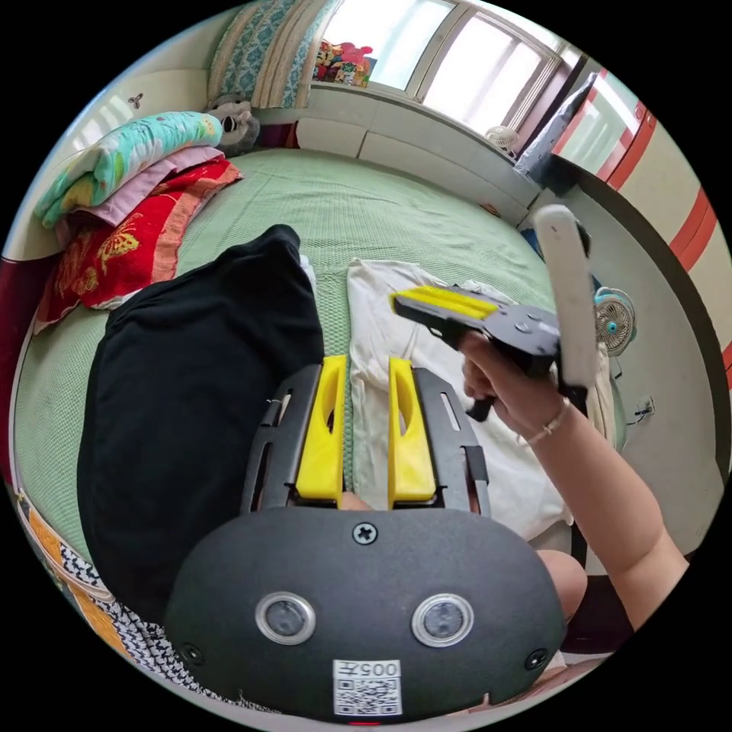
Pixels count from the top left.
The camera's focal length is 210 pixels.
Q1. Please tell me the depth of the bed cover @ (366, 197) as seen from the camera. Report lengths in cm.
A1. approximately 66.4 cm

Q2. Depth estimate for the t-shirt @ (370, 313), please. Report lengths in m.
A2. approximately 0.371 m

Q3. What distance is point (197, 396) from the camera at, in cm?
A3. approximately 17.6 cm

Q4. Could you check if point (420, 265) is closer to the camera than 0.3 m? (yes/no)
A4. no

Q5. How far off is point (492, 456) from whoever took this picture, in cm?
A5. approximately 33.7 cm

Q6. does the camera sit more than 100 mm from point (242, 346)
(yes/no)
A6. yes

